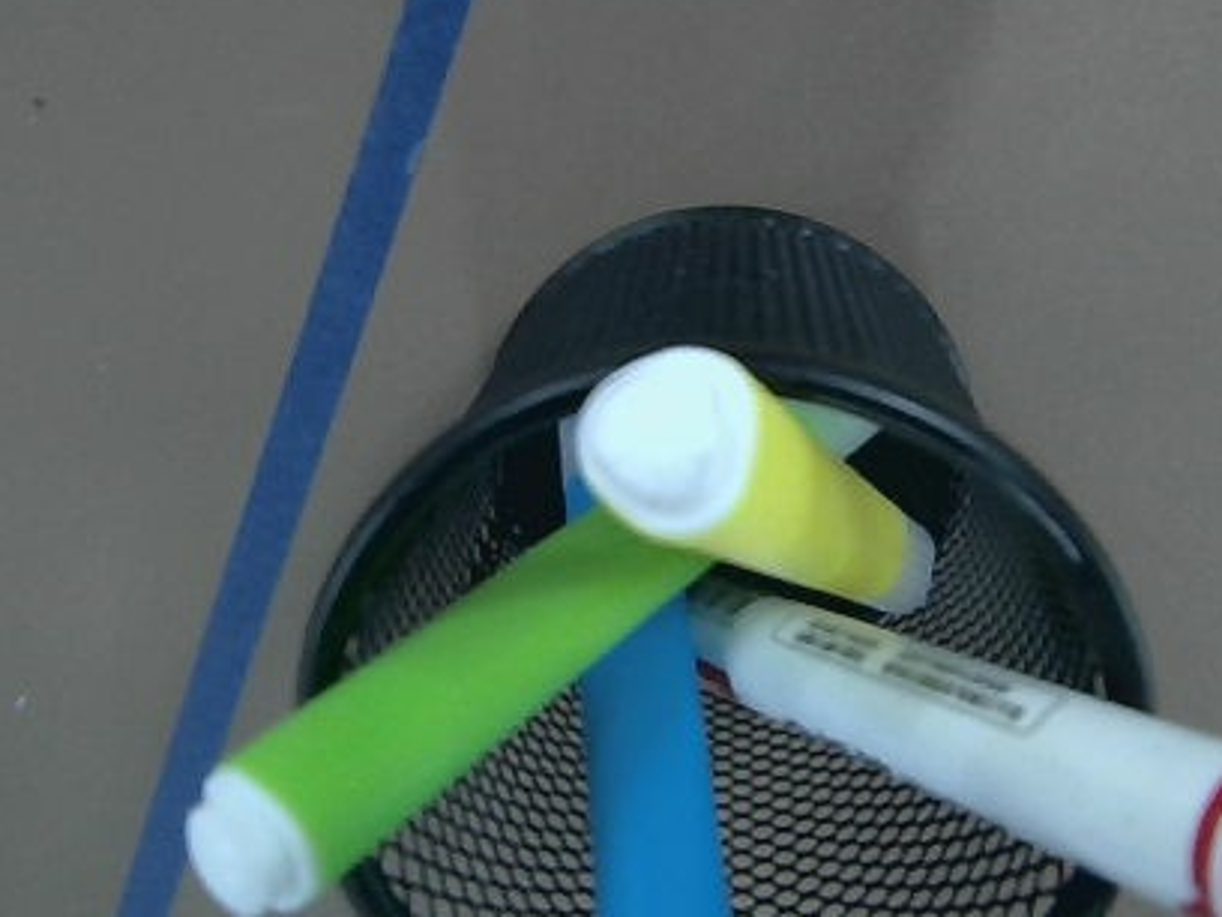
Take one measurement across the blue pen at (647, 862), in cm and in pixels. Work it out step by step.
True size ~ 1.4 cm
Endpoints: (594, 869), (719, 853)
Size in the image = sqrt((719 - 594)**2 + (869 - 853)**2) = 126 px
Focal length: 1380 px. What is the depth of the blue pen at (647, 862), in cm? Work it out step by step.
Depth = focal length * true size / size in the image = 1380 * 1.4 / 126 = 15.3 cm
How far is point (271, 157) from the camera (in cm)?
22.5
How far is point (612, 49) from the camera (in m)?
0.215
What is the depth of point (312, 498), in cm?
24.2
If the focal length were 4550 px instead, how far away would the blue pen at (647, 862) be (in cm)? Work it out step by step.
Depth = focal length * true size / size in the image = 4550 * 1.4 / 126 = 50.6 cm
